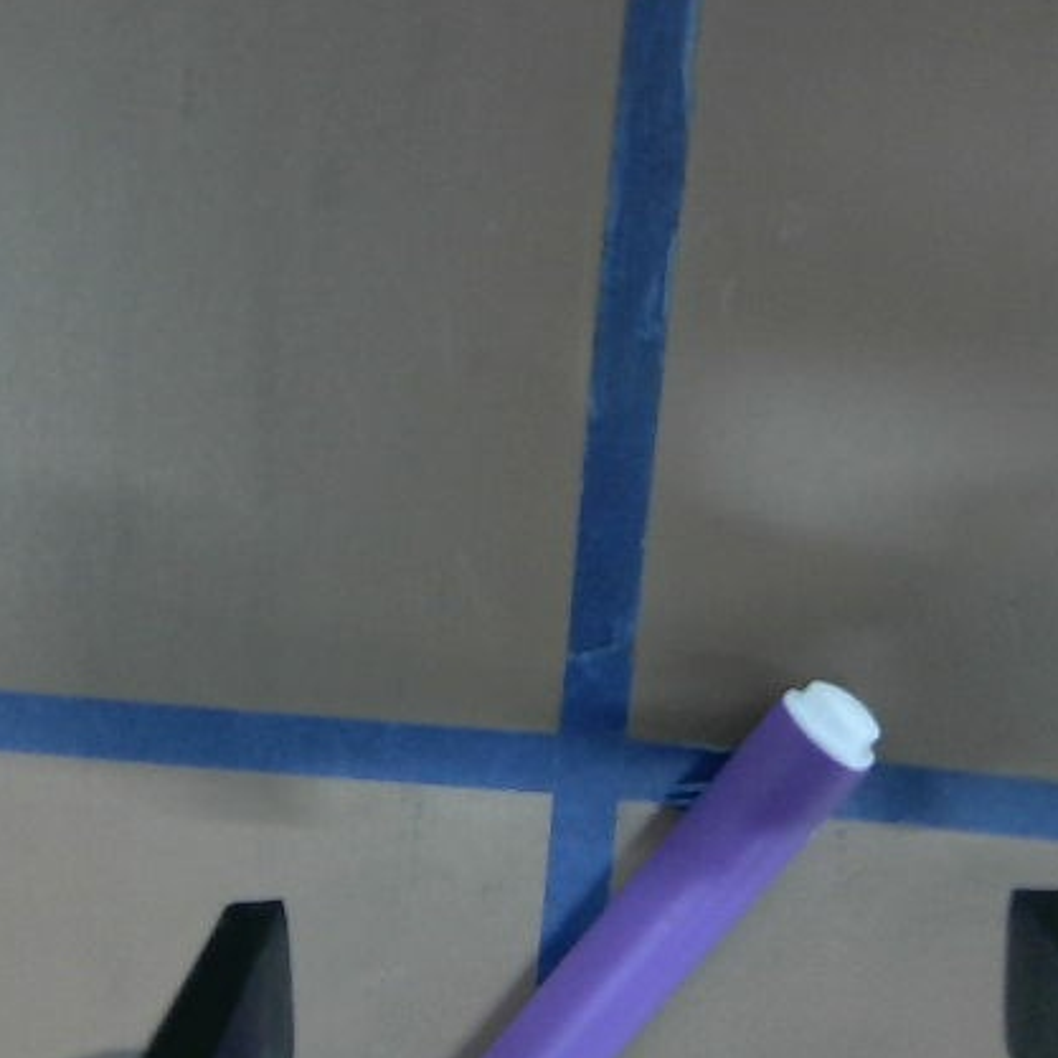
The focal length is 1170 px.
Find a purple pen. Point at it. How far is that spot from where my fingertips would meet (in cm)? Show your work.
Where the fingertips would meet: pixel (640, 920), depth: about 16.0 cm
Purple pen: pixel (792, 772), depth: about 16.2 cm
Forward = object depth - fingertip depth = 16.2 - 16.0 = 0.2 cm
Right of the fingertips: about 2.1 cm
Down from the fingertips: about -2.0 cm
Straight-line distance = sqrt(forward^2 + right^2 + down^2) = sqrt(0.2^2 + 2.1^2 + (-2.0)^2) = 2.9 cm
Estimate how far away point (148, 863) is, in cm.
18.1
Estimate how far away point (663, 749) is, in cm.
17.4
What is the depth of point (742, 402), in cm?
16.1
